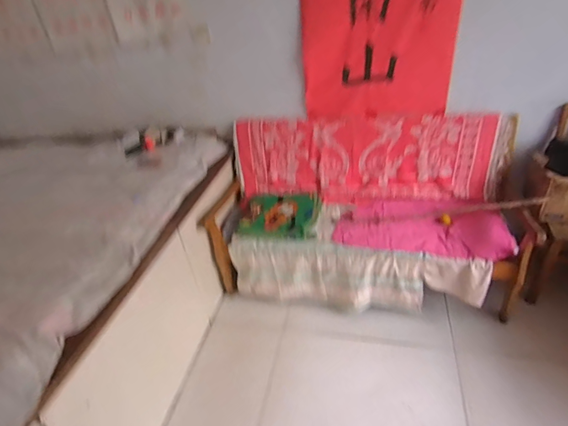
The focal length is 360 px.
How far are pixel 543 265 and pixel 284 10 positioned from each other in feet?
5.653

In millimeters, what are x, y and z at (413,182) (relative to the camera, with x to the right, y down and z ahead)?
(670, -160, 1854)

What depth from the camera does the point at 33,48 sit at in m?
1.998

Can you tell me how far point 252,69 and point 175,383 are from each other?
59.86 inches

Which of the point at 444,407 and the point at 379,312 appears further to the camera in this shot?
the point at 379,312

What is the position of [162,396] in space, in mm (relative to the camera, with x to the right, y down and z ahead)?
(-491, 744, 1457)

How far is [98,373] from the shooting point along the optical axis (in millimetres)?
1183

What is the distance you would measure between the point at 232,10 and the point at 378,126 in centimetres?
90.1

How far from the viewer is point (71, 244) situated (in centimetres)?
139.9

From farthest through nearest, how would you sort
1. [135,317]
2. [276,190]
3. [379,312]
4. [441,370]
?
1. [276,190]
2. [379,312]
3. [441,370]
4. [135,317]

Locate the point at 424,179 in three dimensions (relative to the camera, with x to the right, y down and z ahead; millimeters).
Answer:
(721, -172, 1840)

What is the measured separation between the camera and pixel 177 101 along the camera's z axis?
2020mm

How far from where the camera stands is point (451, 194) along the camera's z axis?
1.801 m

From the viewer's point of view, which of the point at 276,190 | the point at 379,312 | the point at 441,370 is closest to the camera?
the point at 441,370

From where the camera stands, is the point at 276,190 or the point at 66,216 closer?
the point at 66,216

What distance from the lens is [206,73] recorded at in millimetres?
1905

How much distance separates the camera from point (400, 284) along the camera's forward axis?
167.0cm

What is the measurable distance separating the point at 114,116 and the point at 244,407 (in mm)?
1744

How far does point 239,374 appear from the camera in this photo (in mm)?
1530

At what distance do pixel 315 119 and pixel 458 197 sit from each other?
0.819 metres

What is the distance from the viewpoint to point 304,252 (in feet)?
5.629

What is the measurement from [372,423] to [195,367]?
0.759m

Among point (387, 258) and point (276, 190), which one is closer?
point (387, 258)
